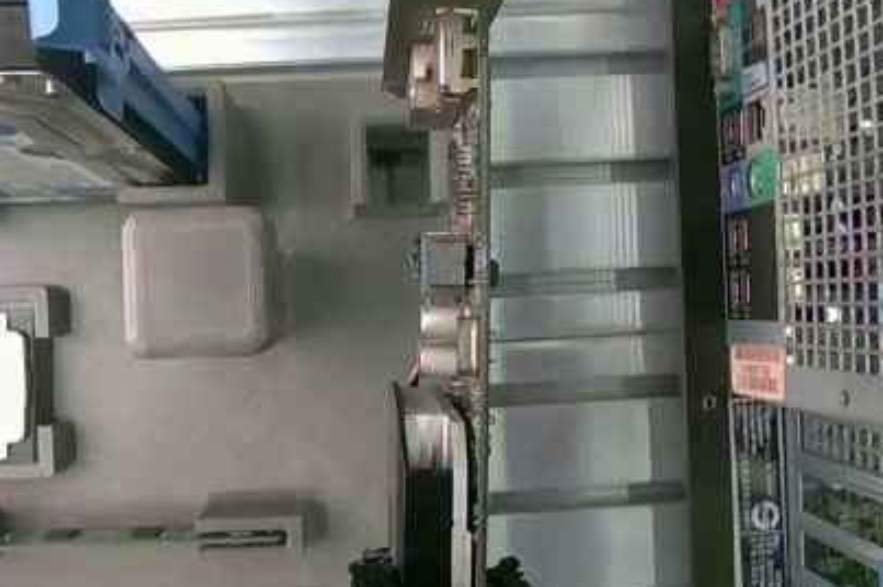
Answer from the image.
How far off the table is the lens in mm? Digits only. 317
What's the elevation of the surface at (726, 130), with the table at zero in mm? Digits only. 25
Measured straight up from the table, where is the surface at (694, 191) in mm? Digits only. 18
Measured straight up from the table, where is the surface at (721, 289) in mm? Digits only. 19
